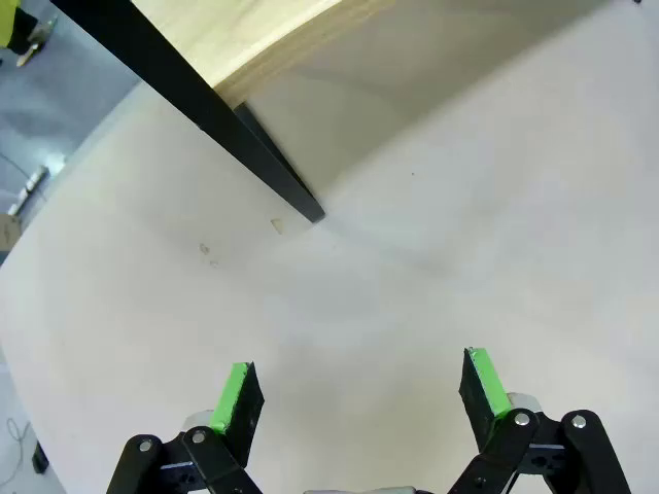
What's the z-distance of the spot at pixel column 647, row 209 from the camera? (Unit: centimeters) Estimated at 21.0 cm.
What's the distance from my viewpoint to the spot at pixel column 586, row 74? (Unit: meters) About 0.230 m from the camera.
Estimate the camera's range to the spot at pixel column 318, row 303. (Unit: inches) It's 9.8 in away.
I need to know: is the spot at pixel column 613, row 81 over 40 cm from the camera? No.
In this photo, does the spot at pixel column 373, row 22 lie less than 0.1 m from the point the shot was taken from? No.
